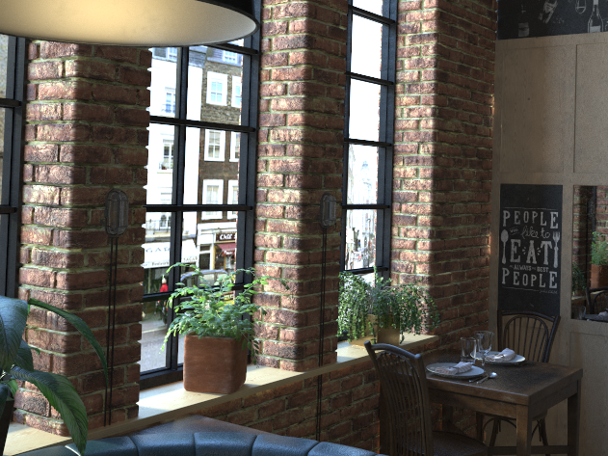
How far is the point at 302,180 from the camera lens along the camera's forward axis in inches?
141

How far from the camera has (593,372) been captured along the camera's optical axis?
4915mm

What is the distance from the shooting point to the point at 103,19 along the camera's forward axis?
5.27 ft

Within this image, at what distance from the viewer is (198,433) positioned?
8.85ft

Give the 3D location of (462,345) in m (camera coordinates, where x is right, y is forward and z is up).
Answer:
(0.80, 4.36, -0.59)

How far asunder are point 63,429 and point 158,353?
0.75 meters

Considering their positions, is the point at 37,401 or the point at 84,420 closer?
the point at 84,420

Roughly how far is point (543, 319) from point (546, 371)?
852 millimetres

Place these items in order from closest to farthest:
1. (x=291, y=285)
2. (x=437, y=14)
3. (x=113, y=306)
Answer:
(x=113, y=306) → (x=291, y=285) → (x=437, y=14)

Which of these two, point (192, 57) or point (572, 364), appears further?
point (572, 364)

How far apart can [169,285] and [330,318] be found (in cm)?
80

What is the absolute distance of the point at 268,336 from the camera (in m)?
3.69

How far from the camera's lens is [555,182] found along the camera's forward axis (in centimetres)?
499

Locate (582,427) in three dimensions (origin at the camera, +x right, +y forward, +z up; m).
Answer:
(1.58, 4.96, -1.12)

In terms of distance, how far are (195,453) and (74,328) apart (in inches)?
20.7

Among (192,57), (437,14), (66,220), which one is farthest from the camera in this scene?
(437,14)

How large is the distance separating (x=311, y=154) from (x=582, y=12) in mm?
2242

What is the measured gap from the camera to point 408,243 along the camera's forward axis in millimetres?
4660

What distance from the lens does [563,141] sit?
16.3ft

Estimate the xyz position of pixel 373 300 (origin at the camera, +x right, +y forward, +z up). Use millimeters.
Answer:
(332, 4109, -342)

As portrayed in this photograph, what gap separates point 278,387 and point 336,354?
0.44 m

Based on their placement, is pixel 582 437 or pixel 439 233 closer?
pixel 439 233

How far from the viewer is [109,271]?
2.73 m
